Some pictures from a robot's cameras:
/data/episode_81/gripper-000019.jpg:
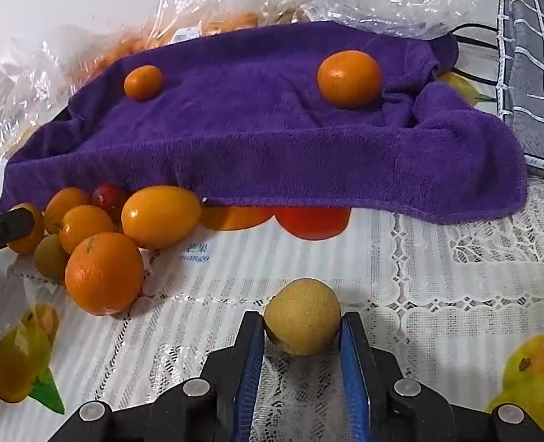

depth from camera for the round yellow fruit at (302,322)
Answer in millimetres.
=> 107 mm.
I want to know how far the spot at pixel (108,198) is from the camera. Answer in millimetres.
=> 192 mm.
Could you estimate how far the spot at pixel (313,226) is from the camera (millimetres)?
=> 166 mm.
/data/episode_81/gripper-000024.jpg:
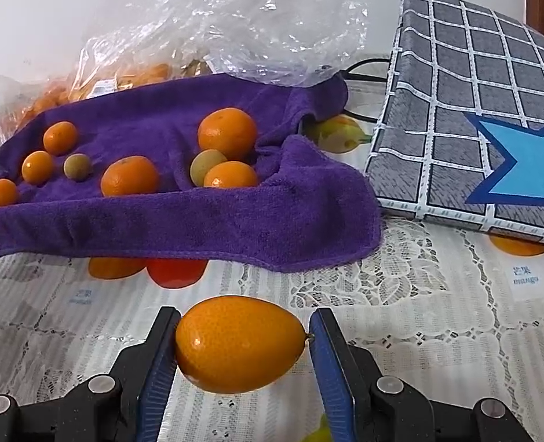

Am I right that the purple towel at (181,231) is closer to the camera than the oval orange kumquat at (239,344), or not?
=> Nope.
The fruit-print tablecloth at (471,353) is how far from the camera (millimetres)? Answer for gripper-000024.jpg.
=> 130 mm.
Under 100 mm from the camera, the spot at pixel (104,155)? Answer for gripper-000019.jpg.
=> Nope.
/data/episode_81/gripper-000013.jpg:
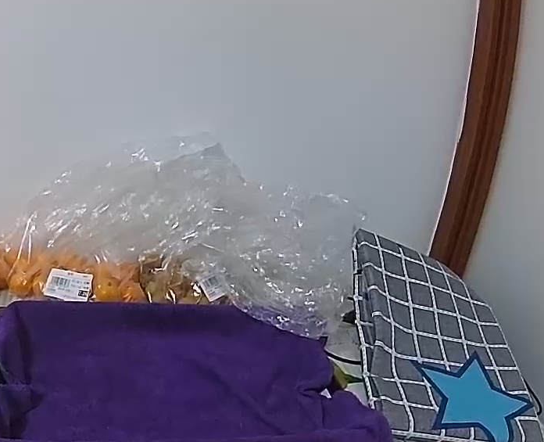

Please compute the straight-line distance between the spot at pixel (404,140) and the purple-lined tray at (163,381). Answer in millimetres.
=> 562 mm.
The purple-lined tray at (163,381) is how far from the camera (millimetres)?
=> 446 mm.
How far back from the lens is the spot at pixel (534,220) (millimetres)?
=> 707 mm.
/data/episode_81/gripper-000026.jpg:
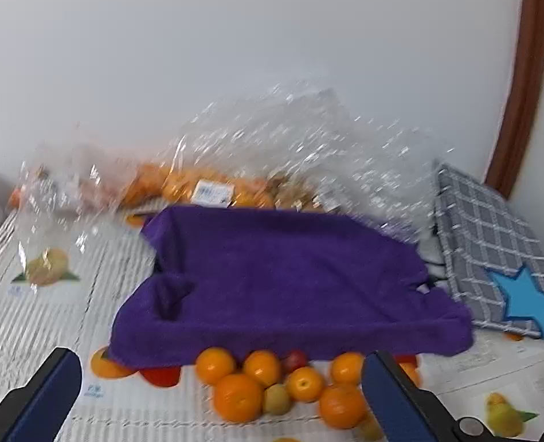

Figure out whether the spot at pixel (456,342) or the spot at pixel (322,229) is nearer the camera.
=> The spot at pixel (456,342).
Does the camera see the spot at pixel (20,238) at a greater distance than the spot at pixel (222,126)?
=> Nope.
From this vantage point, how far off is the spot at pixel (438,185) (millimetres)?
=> 573 mm.
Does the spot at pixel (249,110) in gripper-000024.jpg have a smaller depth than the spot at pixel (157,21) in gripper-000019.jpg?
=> Yep.
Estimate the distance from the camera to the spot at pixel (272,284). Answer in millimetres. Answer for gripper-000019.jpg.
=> 148 mm.
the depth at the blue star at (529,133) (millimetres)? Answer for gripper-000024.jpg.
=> 213 mm.
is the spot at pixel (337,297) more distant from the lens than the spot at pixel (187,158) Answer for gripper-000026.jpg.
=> Nope.
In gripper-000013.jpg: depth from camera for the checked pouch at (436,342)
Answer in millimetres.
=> 590 mm.
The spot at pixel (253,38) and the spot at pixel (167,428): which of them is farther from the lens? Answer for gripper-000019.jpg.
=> The spot at pixel (253,38).
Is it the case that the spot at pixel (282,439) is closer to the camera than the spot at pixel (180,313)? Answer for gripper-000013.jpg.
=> Yep.
